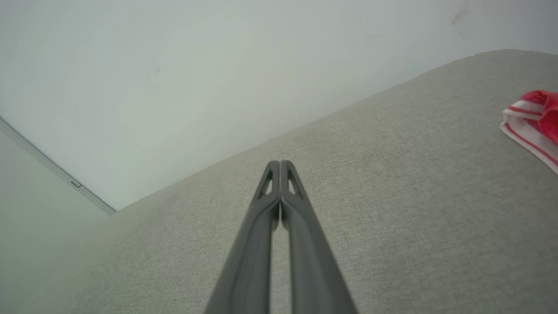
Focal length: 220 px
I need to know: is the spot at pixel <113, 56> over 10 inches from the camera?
Yes.

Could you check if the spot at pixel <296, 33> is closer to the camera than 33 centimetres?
No.

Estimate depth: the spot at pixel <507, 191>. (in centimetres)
Approximately 16.4 centimetres.

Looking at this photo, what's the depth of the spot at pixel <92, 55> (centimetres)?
Approximately 58.8 centimetres.

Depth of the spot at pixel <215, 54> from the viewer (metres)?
Approximately 0.564 metres.

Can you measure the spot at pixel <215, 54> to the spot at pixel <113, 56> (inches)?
Approximately 11.8 inches.

